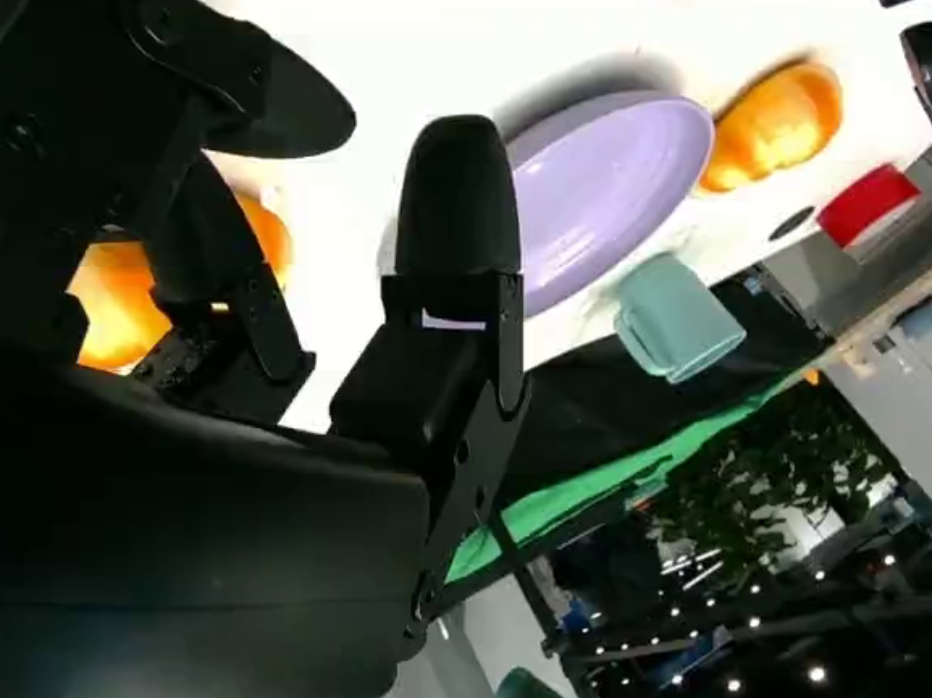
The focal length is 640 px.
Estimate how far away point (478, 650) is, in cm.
178.6
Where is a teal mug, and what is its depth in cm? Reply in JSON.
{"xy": [672, 325], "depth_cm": 53.1}
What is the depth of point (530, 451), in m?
0.95
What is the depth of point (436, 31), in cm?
21.9
